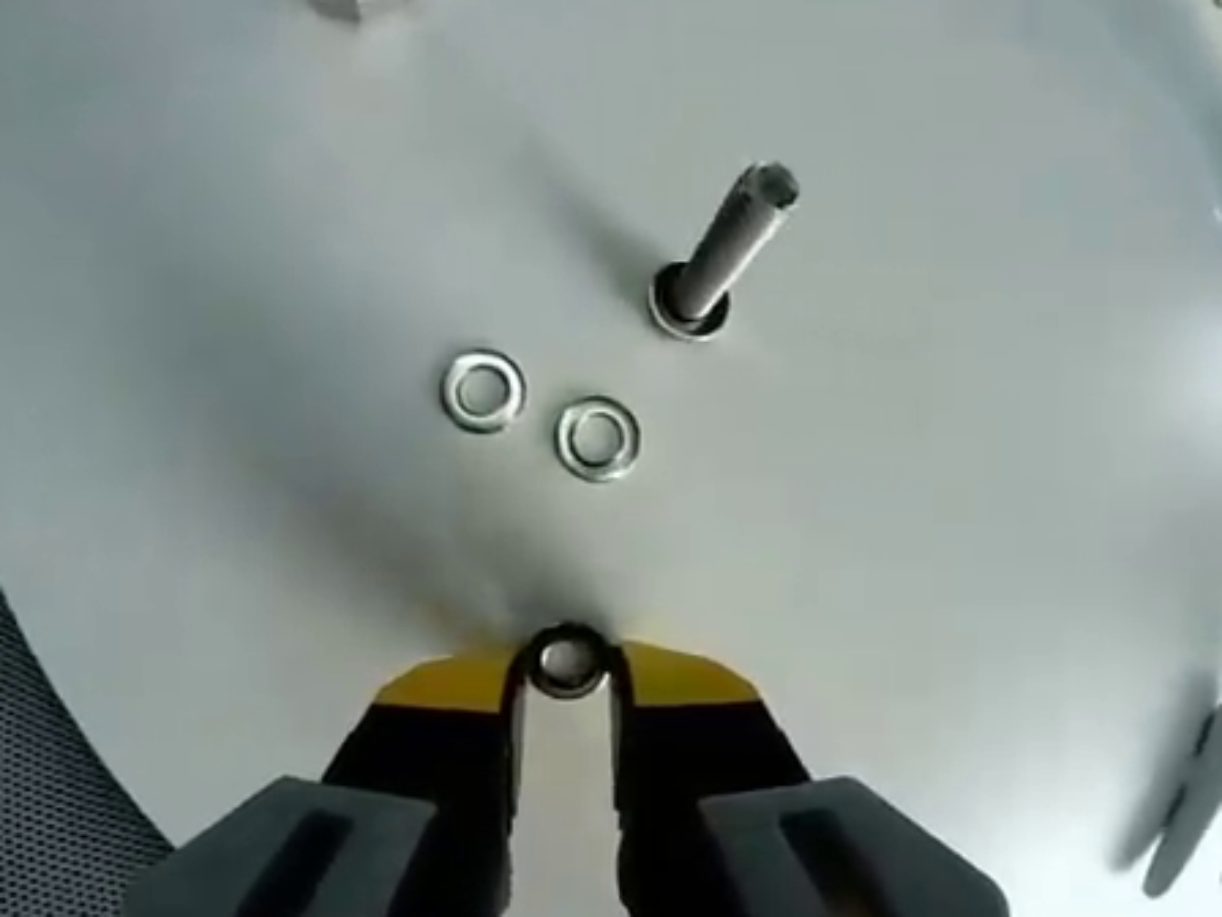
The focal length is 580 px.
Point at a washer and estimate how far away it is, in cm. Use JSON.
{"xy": [475, 364], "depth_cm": 12.8}
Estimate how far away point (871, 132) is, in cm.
14.3
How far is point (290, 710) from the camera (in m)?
0.114
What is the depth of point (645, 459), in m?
0.126
